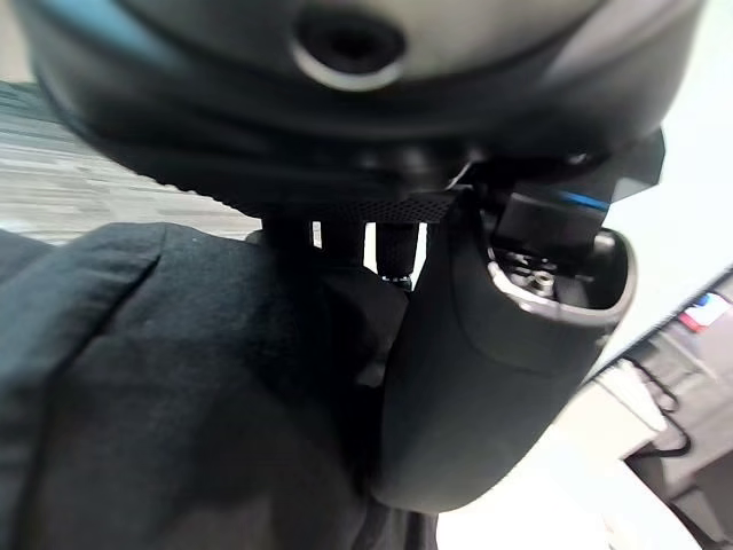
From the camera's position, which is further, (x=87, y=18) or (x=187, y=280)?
(x=187, y=280)

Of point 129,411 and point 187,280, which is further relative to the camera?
point 187,280

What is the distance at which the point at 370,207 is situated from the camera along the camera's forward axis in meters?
0.09

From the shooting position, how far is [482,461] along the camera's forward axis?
0.08 metres

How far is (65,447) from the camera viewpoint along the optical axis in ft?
0.20

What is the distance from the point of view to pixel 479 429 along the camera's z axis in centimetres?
7.1

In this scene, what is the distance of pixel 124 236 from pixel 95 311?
0.03 meters

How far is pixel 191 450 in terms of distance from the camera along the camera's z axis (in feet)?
0.22

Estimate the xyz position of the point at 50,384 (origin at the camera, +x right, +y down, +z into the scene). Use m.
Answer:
(-0.066, 0.019, 0.068)

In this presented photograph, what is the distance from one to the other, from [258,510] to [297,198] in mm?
63

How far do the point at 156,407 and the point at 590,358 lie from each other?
81 millimetres

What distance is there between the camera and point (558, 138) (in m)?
0.05

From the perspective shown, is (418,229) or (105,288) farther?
(418,229)

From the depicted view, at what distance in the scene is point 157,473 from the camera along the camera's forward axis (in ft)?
0.20

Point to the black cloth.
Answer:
(172,389)

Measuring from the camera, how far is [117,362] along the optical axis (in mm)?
74

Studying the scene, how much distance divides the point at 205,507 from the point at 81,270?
0.213 feet

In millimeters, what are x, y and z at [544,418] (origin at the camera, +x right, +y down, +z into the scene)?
(31, 25, 67)
